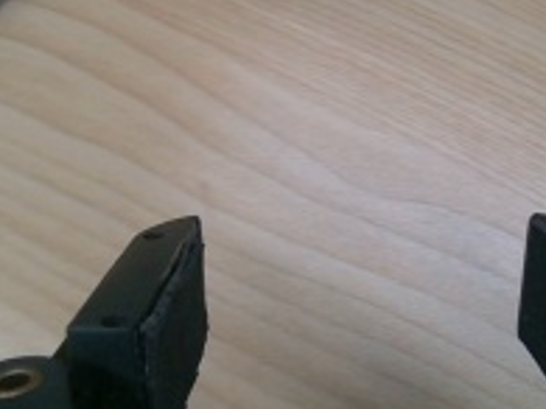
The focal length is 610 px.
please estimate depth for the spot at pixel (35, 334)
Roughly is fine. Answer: 141 mm
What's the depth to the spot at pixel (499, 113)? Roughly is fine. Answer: 157 mm
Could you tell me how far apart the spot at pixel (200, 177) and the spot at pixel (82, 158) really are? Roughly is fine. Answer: 31 mm
